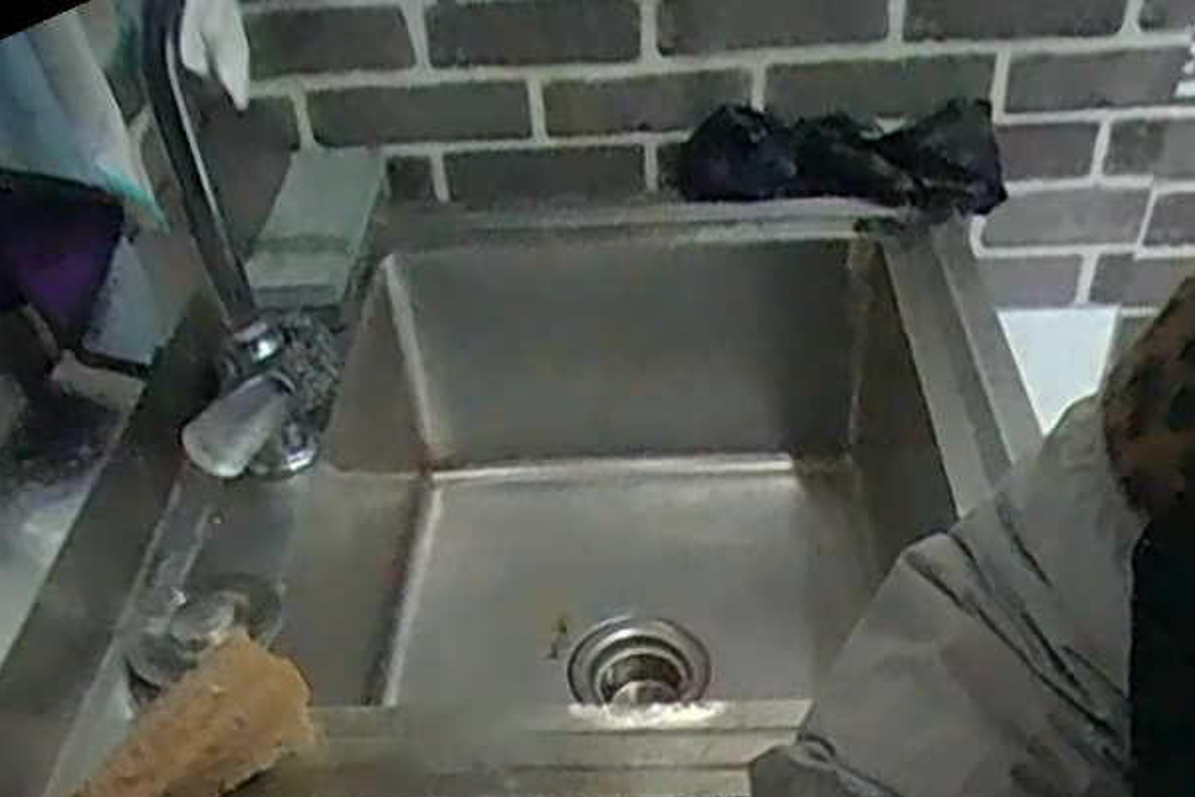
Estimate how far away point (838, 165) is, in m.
1.04
